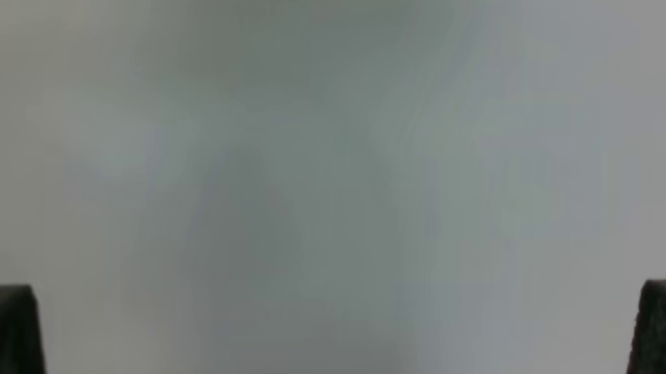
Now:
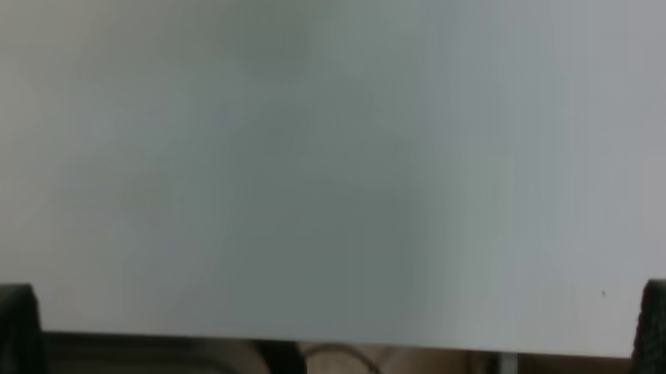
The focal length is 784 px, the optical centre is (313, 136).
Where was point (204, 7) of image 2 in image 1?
[206, 224]
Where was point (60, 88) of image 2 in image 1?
[81, 290]
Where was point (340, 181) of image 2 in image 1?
[315, 370]
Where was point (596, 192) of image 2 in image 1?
out of view
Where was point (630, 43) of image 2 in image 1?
[546, 254]
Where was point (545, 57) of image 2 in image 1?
[480, 265]
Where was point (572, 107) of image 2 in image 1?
[506, 306]
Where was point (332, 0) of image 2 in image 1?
[308, 219]
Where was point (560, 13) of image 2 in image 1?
[488, 231]
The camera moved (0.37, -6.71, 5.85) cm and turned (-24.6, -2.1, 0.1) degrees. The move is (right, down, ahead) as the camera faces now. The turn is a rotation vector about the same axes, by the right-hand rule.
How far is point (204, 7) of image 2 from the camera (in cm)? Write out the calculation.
In image 1: (206, 224)
Lens distortion: small
Without the rotation = (206, 224) rotated by (24.6, 2.1, -0.1) degrees = (231, -121)
Parallax in y = -121 − 7 = -128 px
Pixels from centre = -121 − 136 = -257 px
Depth = (focal length × move down − pixels from centre × move ahead) ÷ parallax = (784 × (-6.71) − (-257) × 5.85) ÷ (-128) = (-5260.64 − (-1503.45)) ÷ (-128) = -3757.19 ÷ (-128) = 29.4 cm
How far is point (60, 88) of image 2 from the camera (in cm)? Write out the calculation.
In image 1: (81, 290)
Lens distortion: small
Without the rotation = (81, 290) rotated by (24.6, 2.1, -0.1) degrees = (110, -52)
Parallax in y = -52 − 88 = -140 px
Pixels from centre = -52 − 136 = -188 px
Depth = (focal length × move down − pixels from centre × move ahead) ÷ parallax = (784 × (-6.71) − (-188) × 5.85) ÷ (-140) = (-5260.64 − (-1099.8)) ÷ (-140) = -4160.84 ÷ (-140) = 29.7 cm
